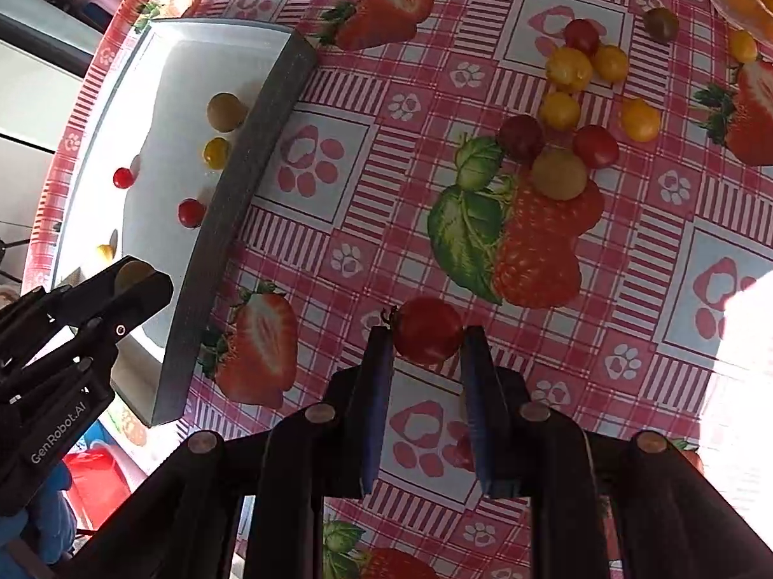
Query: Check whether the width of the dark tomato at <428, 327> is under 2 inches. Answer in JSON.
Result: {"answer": true}
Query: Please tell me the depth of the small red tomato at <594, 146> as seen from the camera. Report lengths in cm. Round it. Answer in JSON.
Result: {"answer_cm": 17}
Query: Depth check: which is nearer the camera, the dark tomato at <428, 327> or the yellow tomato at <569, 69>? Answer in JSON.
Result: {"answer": "dark tomato"}
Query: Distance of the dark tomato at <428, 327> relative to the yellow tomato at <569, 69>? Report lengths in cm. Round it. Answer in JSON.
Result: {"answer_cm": 15}
